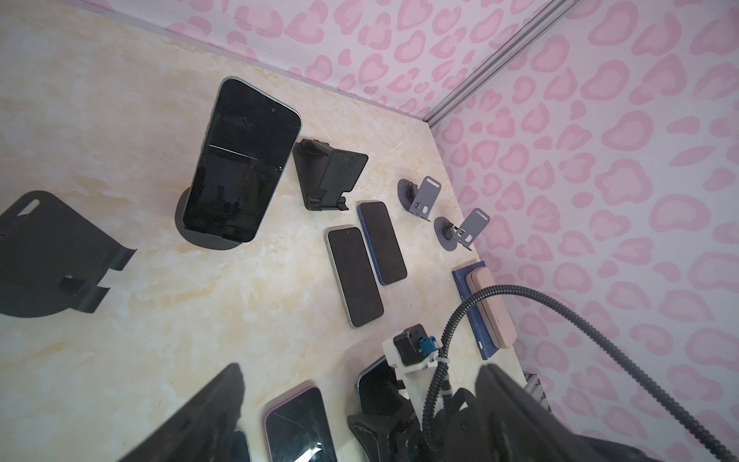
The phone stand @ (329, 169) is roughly 4 in across.
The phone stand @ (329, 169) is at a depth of 14 in.
